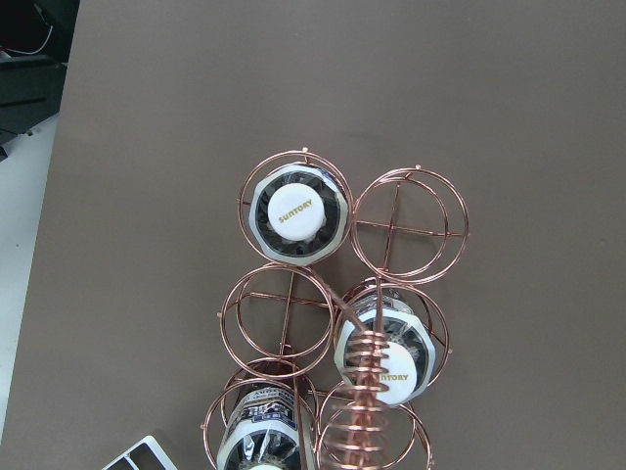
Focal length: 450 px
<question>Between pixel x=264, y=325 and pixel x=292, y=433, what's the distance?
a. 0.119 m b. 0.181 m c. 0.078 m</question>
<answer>b. 0.181 m</answer>
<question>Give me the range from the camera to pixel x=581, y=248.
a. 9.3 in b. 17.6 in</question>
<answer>b. 17.6 in</answer>
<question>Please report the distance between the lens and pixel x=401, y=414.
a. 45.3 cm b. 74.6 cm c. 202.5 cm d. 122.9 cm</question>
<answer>a. 45.3 cm</answer>
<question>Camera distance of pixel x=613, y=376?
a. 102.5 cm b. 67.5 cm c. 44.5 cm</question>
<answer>c. 44.5 cm</answer>
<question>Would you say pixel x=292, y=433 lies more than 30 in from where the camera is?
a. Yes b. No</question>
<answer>b. No</answer>
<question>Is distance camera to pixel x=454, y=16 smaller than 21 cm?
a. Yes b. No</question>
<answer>b. No</answer>
